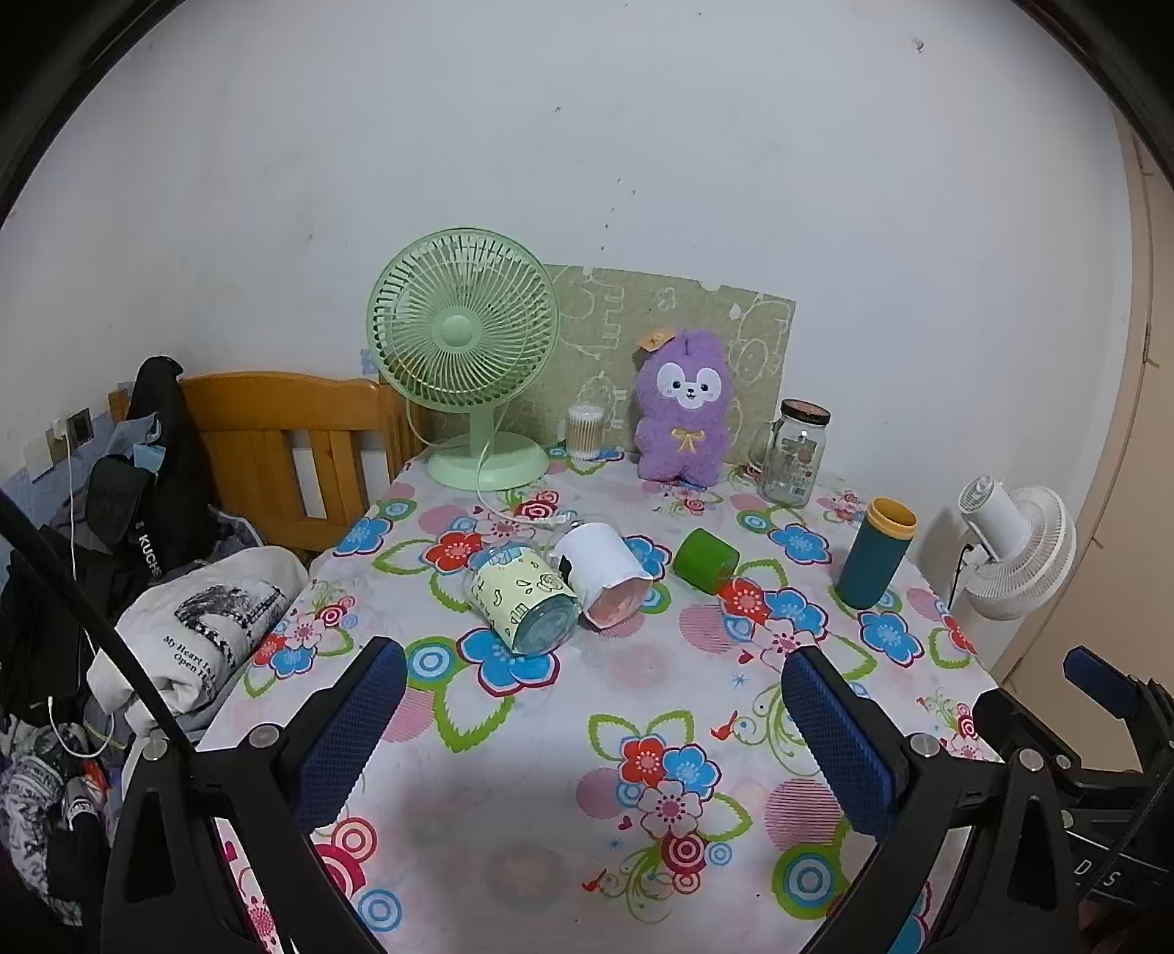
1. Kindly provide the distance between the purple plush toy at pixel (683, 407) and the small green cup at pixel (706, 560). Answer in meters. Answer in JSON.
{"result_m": 0.261}
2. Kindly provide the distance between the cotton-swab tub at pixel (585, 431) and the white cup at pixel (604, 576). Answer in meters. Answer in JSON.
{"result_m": 0.360}
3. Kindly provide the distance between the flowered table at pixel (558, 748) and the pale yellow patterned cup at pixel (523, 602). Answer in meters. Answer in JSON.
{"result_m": 0.107}
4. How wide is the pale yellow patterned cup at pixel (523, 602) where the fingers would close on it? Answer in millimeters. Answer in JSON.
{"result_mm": 89}
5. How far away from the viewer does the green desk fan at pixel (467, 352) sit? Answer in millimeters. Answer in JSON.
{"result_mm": 447}
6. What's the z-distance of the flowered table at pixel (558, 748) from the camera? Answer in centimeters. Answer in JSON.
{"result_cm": 27.3}
